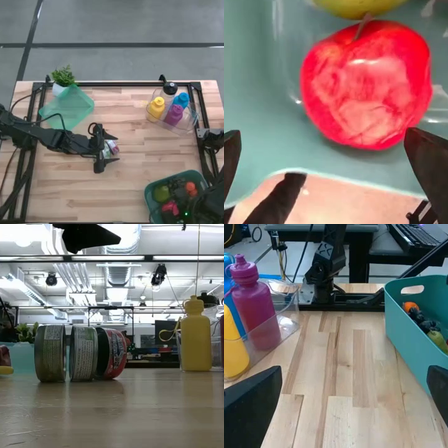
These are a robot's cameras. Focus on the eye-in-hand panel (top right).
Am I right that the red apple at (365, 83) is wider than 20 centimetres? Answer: No.
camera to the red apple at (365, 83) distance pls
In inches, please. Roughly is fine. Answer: Approximately 5 inches.
